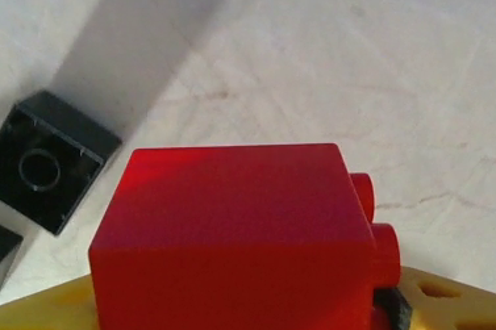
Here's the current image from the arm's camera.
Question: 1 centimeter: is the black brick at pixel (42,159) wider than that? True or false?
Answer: true

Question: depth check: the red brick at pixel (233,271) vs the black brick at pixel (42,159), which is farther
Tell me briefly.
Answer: The black brick is the farther one.

